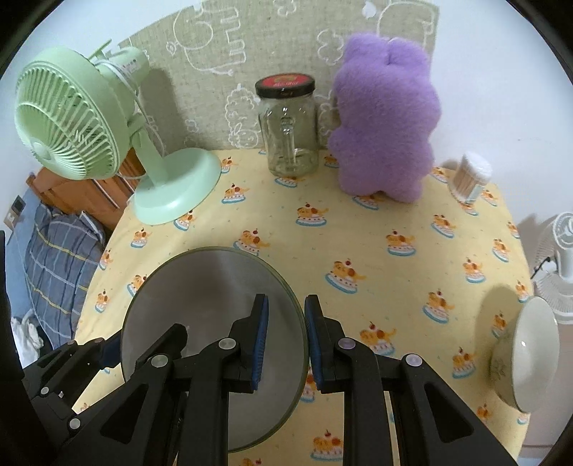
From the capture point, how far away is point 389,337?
0.189 metres

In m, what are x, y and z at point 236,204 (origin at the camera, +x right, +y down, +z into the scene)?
(-0.067, -0.056, 0.296)

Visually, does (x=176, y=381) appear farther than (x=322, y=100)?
No

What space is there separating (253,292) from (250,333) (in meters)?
0.049

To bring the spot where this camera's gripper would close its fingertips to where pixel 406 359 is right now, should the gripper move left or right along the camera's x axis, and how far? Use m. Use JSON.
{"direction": "right", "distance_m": 0.044}

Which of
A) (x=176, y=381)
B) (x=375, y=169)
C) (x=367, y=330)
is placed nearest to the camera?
(x=176, y=381)

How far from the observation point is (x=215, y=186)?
323 mm

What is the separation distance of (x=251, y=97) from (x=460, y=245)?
1.220ft

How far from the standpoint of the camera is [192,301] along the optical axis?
0.145 metres

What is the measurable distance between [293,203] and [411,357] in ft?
0.800

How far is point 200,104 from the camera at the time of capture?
0.301 m

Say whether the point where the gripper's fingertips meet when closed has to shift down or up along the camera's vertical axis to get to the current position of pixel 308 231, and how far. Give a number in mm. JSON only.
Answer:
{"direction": "up", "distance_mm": 53}

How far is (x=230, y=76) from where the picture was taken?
25.5cm

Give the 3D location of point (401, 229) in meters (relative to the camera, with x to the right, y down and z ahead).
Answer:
(0.146, -0.020, 0.248)

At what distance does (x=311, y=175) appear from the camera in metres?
0.312

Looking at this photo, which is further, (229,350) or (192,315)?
(192,315)

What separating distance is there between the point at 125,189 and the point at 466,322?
2.582 ft

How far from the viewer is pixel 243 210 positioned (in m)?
0.289

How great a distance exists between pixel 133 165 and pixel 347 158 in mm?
446

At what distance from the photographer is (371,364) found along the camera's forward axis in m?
0.065

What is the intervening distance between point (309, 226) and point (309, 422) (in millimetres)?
217

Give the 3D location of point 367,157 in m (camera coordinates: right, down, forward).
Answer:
(0.095, -0.102, 0.229)

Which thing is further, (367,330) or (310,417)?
(367,330)

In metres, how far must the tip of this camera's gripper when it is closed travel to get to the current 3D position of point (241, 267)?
0.037

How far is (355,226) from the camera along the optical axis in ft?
0.845

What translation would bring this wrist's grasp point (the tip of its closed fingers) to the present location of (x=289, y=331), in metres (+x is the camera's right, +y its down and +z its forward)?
(0.002, 0.009, -0.017)

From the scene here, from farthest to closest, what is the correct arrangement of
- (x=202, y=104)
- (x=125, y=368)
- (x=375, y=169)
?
(x=202, y=104)
(x=375, y=169)
(x=125, y=368)
